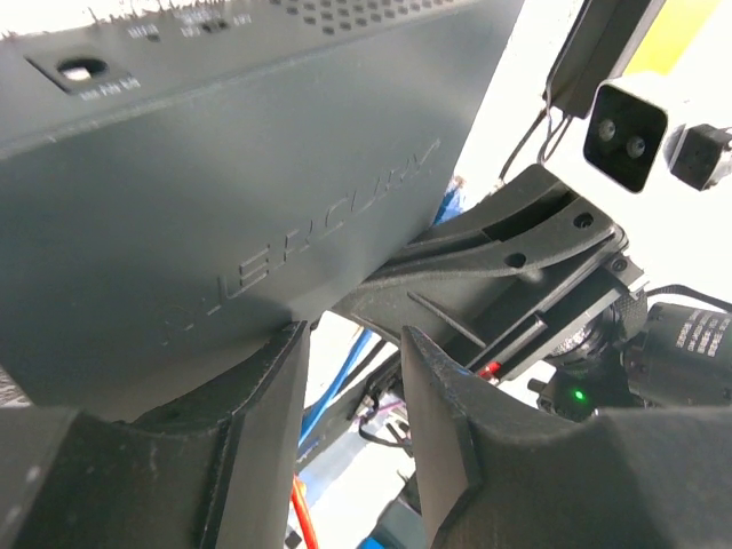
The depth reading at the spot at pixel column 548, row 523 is 4.3 centimeters.
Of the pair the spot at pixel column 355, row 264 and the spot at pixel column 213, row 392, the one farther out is the spot at pixel column 355, row 264.
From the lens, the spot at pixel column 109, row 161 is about 6.1 centimeters away.
